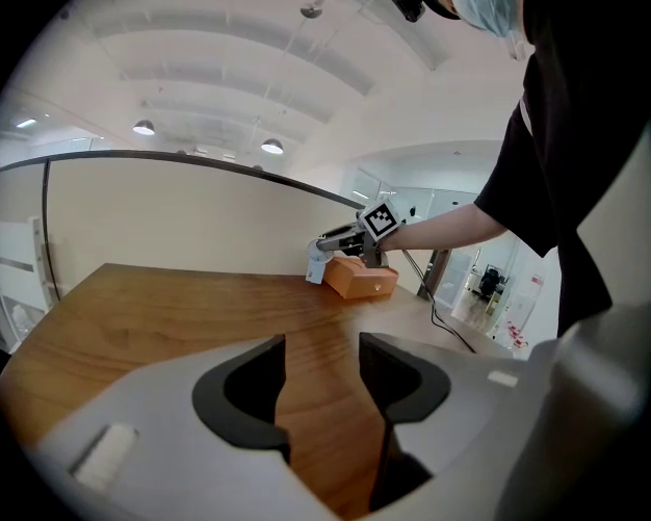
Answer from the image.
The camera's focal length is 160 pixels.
### Is the fan seen at [315, 269] nearer than 0.24m to the camera or not?
nope

### Is the point at [369, 119] nearer than 1m to the camera or not?
nope

### Is the point at [416, 236] nearer than 0.39m to the camera or not?
yep

### Is the point at [311, 363] nearer than 0.094m to the camera or not?
nope

### Is the point at [369, 186] nearer than 2.6m to the camera or not?
nope

### Is the point at [370, 222] nearer than 0.2m to the camera or not?
nope

